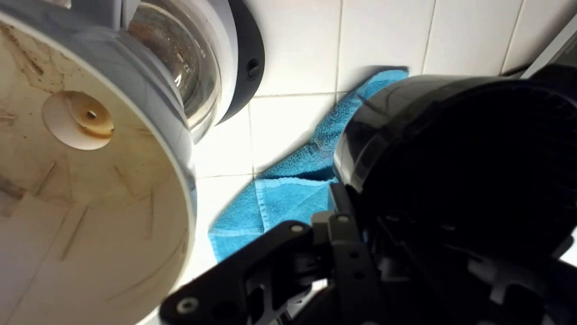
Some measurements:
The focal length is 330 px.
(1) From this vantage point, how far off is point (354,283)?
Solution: 0.086 m.
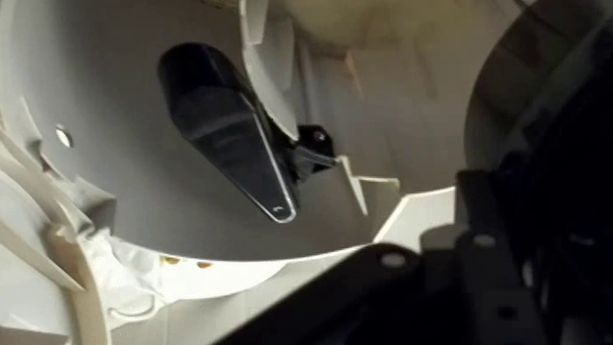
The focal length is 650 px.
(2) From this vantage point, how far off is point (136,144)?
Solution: 0.330 m.
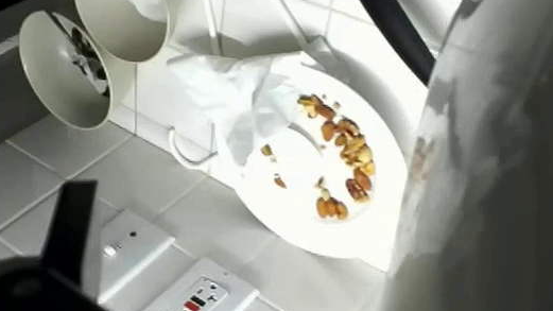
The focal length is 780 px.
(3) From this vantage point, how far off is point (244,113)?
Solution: 0.737 m.
